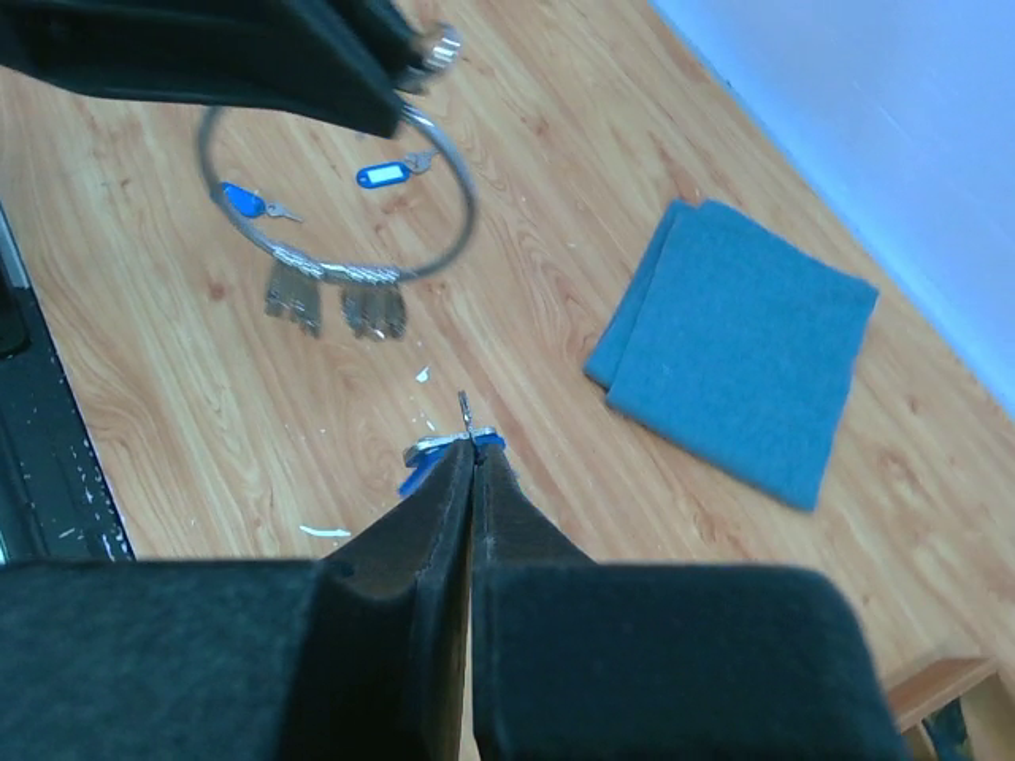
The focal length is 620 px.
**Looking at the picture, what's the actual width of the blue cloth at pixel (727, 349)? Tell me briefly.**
About 20.8cm across.

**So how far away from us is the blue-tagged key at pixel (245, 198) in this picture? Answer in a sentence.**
It's 51.6cm away.

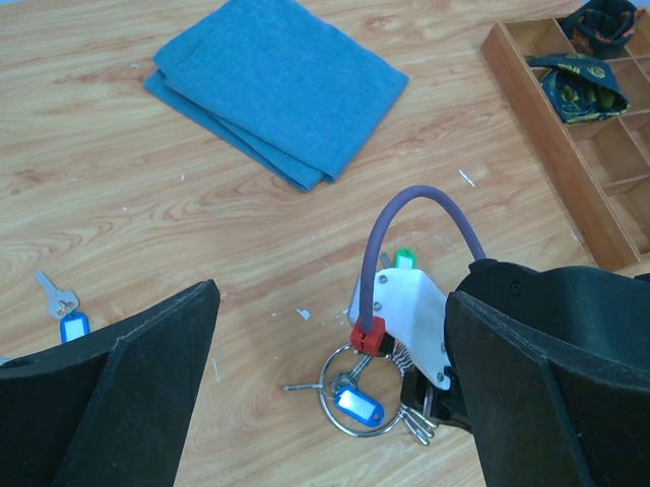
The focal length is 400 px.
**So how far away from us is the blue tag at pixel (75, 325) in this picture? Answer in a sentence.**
It's 34.5cm away.

